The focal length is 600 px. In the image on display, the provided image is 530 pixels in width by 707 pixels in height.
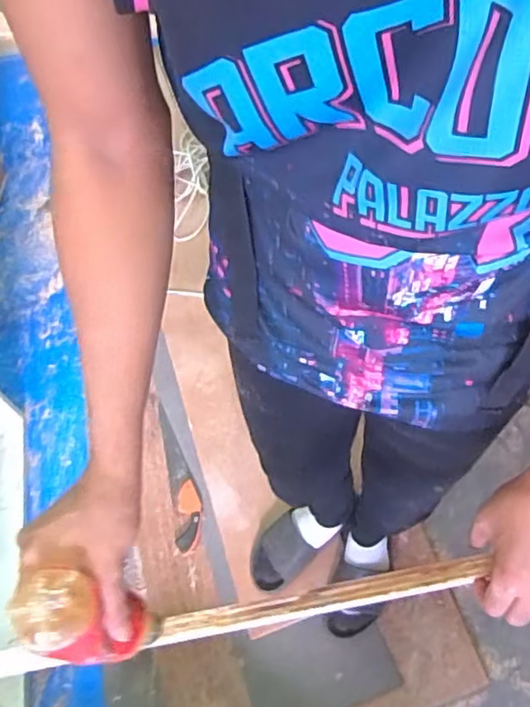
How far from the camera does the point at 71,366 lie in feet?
5.07

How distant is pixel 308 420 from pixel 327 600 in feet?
0.60

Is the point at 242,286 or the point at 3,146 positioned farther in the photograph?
the point at 3,146

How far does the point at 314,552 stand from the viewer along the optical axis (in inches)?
48.45

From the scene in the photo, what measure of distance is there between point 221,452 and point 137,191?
1017 millimetres

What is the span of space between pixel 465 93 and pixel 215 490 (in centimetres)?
119.4

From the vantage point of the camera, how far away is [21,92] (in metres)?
2.14

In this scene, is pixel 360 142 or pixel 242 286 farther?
pixel 242 286

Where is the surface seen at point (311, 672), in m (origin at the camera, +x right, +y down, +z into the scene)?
(0.094, 0.623, 1.166)

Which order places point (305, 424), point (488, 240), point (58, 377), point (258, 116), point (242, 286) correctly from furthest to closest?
point (58, 377), point (305, 424), point (242, 286), point (488, 240), point (258, 116)

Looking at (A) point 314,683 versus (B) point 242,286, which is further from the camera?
(A) point 314,683

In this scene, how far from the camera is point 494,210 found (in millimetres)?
301

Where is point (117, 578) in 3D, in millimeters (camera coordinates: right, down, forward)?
(-113, 175, 478)

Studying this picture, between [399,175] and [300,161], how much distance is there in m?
0.08

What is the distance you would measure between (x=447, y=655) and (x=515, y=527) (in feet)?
2.67

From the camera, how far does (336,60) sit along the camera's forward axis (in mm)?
256

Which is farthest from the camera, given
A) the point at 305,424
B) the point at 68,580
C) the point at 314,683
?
the point at 314,683

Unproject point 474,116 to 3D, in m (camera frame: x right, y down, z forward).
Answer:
(0.090, -0.102, 0.246)

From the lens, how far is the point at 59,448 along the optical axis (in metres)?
1.44

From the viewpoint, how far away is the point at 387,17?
0.23 metres

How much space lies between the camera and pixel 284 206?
404 millimetres

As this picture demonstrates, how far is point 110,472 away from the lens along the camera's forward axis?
477 mm

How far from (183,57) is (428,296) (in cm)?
22.8
